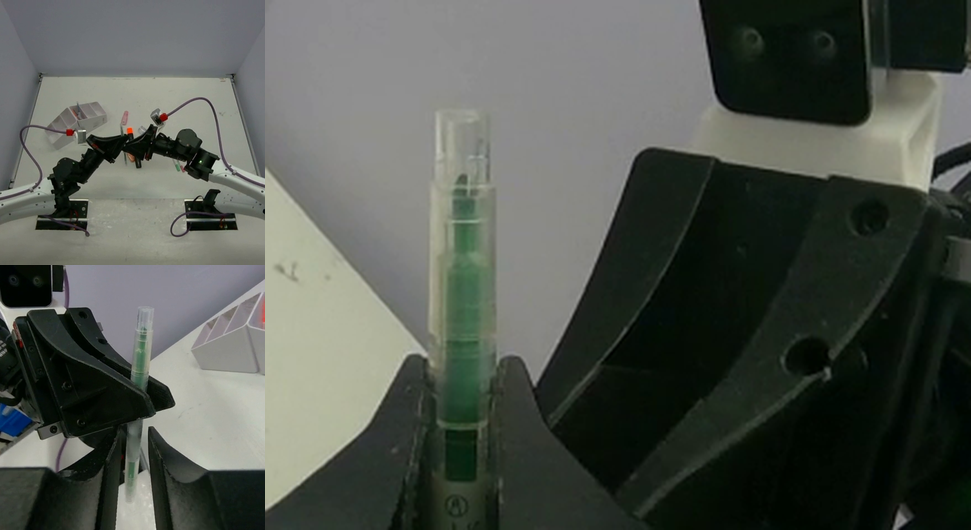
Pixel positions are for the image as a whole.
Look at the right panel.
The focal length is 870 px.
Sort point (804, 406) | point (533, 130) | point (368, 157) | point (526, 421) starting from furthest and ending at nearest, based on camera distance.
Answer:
point (368, 157), point (533, 130), point (804, 406), point (526, 421)

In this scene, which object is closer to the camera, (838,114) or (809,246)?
(809,246)

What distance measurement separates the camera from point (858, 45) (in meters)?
0.199

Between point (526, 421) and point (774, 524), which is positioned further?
point (774, 524)

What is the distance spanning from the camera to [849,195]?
182mm

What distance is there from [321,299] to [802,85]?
0.623m

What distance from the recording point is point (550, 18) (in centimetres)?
81.4

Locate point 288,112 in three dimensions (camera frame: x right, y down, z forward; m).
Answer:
(-0.357, -0.166, 0.908)

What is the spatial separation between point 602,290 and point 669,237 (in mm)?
19

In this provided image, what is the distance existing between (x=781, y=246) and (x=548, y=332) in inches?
25.13

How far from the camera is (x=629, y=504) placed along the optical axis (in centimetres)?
14.5

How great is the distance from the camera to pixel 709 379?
197 millimetres

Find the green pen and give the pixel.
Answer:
[461, 272]

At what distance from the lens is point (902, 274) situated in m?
0.176

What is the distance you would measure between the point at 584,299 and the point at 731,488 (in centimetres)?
5.4

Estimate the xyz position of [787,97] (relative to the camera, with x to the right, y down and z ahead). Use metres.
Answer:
(0.040, -0.040, 0.214)

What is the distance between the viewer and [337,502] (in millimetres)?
83

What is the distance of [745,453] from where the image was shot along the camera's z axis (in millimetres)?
158
